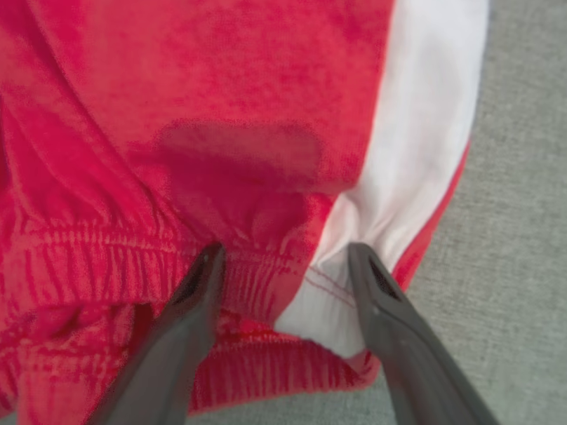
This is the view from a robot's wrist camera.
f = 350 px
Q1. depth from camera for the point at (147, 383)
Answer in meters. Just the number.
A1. 0.064

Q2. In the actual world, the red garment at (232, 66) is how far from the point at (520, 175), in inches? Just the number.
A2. 3.5

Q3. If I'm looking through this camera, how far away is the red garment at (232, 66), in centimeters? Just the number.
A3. 9.3

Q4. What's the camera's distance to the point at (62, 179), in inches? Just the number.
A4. 3.8

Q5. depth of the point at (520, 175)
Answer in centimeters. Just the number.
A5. 9.8

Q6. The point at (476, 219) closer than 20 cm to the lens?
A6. Yes.

